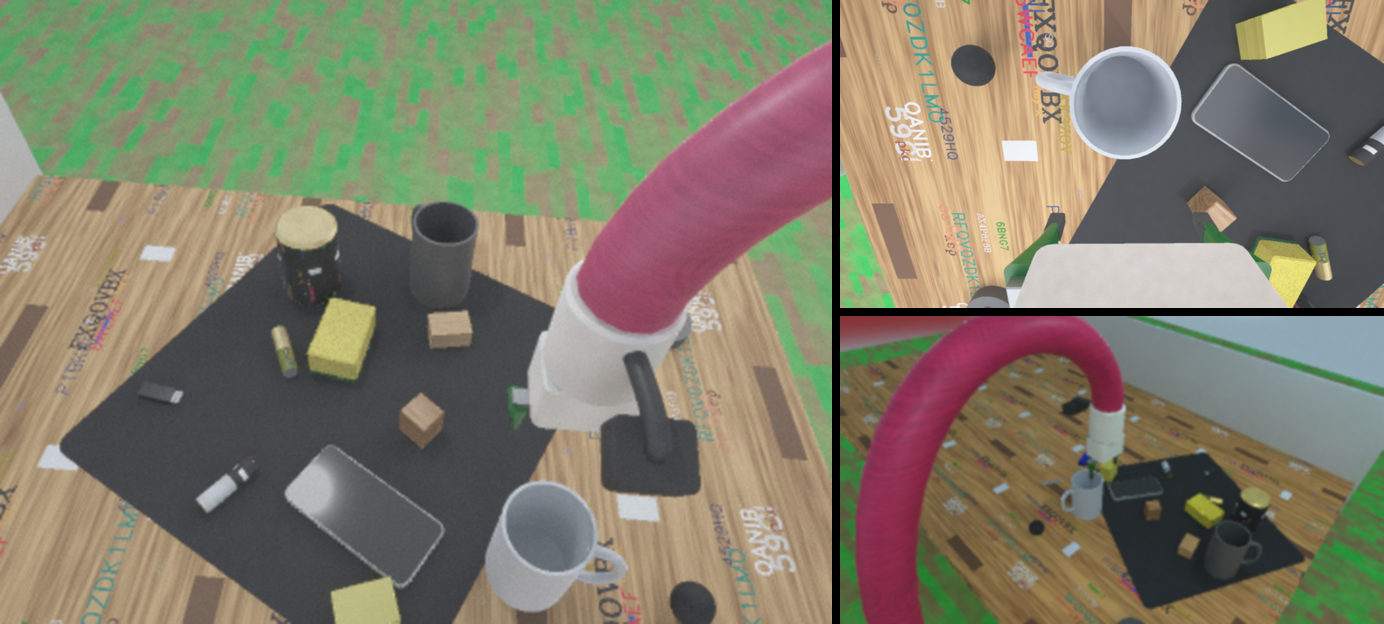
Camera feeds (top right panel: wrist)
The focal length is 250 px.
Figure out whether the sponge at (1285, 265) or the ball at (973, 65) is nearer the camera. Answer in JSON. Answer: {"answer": "ball"}
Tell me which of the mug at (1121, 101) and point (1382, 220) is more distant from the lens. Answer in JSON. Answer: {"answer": "point (1382, 220)"}
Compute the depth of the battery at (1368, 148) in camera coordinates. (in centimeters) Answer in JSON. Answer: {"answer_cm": 29.5}
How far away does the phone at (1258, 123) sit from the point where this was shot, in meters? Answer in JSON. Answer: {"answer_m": 0.291}
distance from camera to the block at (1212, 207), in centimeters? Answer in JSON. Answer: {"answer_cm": 28.9}
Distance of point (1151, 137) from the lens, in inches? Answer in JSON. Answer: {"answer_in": 8.4}
